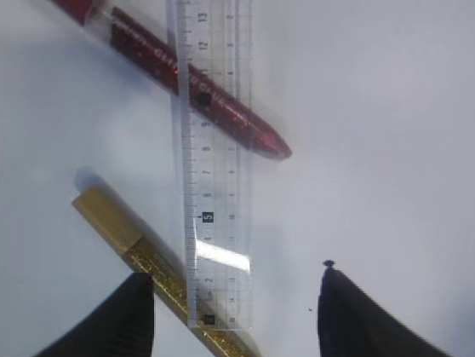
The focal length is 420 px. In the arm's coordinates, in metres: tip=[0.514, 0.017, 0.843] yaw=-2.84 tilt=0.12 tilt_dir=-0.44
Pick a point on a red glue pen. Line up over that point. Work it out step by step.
Red glue pen: pixel (151, 54)
Going straight down, the gripper lands at: (248, 213)
Error right in the image ~ -0.039 m
Error up in the image ~ 0.069 m
Image right, in the arm's axes = (cos(yaw), sin(yaw)) = (cos(-2.84), sin(-2.84)) = (-0.955, -0.297)
Image up, in the arm's axes = (-sin(yaw), cos(yaw)) = (0.297, -0.955)
Move = error right * image right + error up * image up = -0.039 * (-0.955, -0.297) + 0.069 * (0.297, -0.955) = (0.058, -0.054) m
Goal = tip + move = (0.514, 0.017) + (0.058, -0.054) = (0.572, -0.037) m
Length of the move = sqrt(0.058**2 + (-0.054)**2) = 0.079 m
Already lined up (within 0.02 m)? 0.079 >= 0.02, so no
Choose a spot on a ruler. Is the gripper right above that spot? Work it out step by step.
Ruler: pixel (215, 162)
Going straight down, the gripper lands at: (248, 213)
Error right in the image ~ -0.015 m
Error up in the image ~ 0.023 m
Image right, in the arm's axes = (cos(yaw), sin(yaw)) = (cos(-2.84), sin(-2.84)) = (-0.955, -0.297)
Image up, in the arm's axes = (-sin(yaw), cos(yaw)) = (0.297, -0.955)
Move = error right * image right + error up * image up = -0.015 * (-0.955, -0.297) + 0.023 * (0.297, -0.955) = (0.021, -0.018) m
Goal = tip + move = (0.514, 0.017) + (0.021, -0.018) = (0.535, -0.001) m
Length of the move = sqrt(0.021**2 + (-0.018)**2) = 0.028 m
Lined up (within 0.02 m)? 0.028 >= 0.02, so no
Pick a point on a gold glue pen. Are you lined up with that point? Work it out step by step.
Gold glue pen: pixel (168, 281)
Going straight down, the gripper lands at: (248, 213)
Error right in the image ~ -0.036 m
Error up in the image ~ -0.031 m
Image right, in the arm's axes = (cos(yaw), sin(yaw)) = (cos(-2.84), sin(-2.84)) = (-0.955, -0.297)
Image up, in the arm's axes = (-sin(yaw), cos(yaw)) = (0.297, -0.955)
Move = error right * image right + error up * image up = -0.036 * (-0.955, -0.297) + (-0.031) * (0.297, -0.955) = (0.025, 0.040) m
Goal = tip + move = (0.514, 0.017) + (0.025, 0.040) = (0.539, 0.057) m
Length of the move = sqrt(0.025**2 + 0.040**2) = 0.047 m
Lined up (within 0.02 m)? 0.047 >= 0.02, so no
